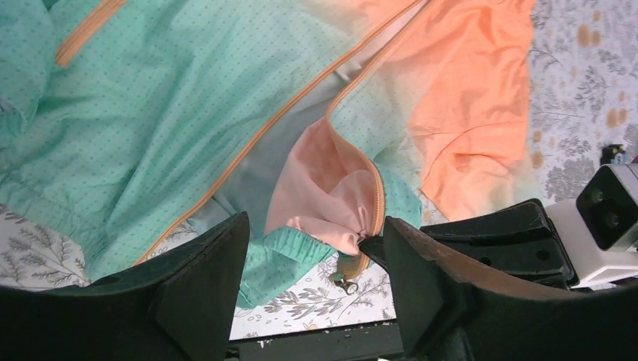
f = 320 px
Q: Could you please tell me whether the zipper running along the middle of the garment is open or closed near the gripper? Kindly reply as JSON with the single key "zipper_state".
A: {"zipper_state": "open"}
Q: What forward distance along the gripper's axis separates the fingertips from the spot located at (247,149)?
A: 149mm.
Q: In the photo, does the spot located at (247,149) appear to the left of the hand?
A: Yes.
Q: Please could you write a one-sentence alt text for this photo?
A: A black gripper reaches toward a teal and peach garment with an orange-brown zipper, laid on a leaf-patterned surface.
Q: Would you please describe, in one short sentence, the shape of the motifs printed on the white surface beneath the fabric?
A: They are shaped like leafy sprigs with thin branching stems.
